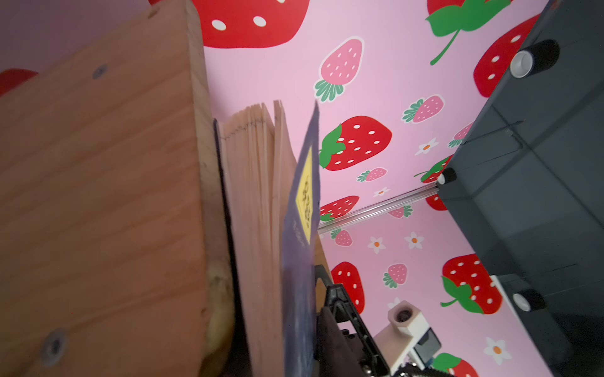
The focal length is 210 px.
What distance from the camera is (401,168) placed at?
2.161ft

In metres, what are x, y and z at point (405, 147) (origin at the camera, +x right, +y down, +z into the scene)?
(0.302, -0.127, 0.567)

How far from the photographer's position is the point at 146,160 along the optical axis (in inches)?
3.32

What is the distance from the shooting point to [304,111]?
15.07 inches

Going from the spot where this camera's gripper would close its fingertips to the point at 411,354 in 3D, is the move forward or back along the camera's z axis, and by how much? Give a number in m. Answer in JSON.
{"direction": "forward", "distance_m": 0.128}

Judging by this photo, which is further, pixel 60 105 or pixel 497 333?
pixel 497 333

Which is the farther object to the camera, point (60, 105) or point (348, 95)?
point (348, 95)

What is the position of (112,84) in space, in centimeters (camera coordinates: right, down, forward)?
(-9.5, -5.6, 11.1)

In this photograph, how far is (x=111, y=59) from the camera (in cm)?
12.0

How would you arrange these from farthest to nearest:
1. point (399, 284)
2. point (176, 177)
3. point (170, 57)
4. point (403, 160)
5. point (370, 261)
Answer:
1. point (370, 261)
2. point (399, 284)
3. point (403, 160)
4. point (170, 57)
5. point (176, 177)

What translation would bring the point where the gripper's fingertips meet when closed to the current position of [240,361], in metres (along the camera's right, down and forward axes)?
(-0.016, -0.003, -0.028)

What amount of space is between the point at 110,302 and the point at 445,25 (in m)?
0.47

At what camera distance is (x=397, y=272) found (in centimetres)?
76.0

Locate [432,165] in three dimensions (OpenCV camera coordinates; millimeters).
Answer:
(457, -101, 691)

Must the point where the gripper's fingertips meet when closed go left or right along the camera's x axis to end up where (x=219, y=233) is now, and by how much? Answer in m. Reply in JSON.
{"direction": "left", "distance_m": 0.025}

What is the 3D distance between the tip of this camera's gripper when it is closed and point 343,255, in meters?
0.79

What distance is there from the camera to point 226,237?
77 millimetres

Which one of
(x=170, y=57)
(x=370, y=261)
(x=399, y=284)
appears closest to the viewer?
(x=170, y=57)

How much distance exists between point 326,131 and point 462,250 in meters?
0.66

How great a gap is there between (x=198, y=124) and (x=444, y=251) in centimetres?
89.3

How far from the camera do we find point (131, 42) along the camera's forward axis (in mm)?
120

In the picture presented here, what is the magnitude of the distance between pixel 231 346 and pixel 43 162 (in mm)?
126

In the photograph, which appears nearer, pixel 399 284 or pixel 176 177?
pixel 176 177

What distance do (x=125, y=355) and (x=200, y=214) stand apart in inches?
1.64

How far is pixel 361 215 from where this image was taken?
2.804 ft

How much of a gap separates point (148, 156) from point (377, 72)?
381 mm

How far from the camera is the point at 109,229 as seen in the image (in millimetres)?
77
